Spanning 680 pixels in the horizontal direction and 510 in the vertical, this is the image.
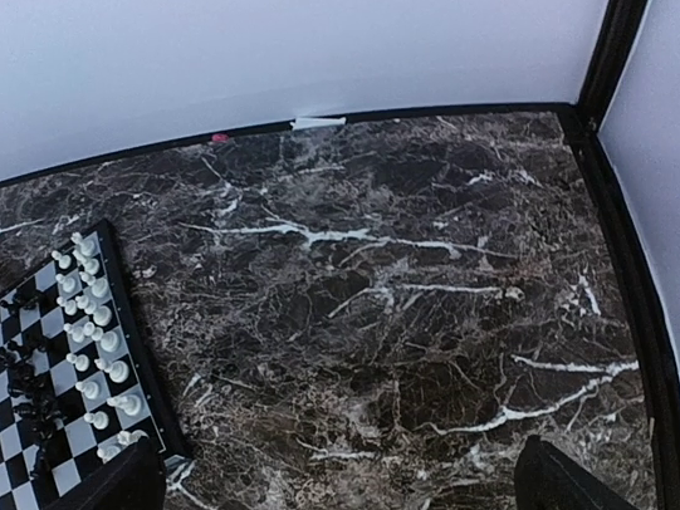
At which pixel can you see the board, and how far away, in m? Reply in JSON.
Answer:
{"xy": [4, 430], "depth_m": 0.323}

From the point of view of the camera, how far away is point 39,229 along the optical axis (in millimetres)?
466

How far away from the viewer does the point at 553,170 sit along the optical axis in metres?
0.402

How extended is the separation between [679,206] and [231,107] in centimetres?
49.0

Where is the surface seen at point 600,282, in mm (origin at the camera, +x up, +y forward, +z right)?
(-24, 339, 234)

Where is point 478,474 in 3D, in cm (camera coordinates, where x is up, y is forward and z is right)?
(-16.3, 28.2, 10.3)

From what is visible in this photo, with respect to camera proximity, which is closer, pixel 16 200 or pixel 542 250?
pixel 542 250

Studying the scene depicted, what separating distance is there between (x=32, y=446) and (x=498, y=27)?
0.629 metres

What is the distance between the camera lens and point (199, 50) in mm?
408

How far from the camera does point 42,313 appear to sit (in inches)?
15.08

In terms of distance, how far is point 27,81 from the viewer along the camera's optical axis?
0.406m

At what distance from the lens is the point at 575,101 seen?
1.529 feet

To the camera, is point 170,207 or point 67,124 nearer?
point 170,207

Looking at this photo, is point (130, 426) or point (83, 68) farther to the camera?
point (83, 68)

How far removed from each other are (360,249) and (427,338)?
10.2 cm

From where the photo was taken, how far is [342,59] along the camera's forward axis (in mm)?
429

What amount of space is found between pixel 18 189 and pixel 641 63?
2.716ft

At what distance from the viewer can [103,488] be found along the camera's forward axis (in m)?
0.070
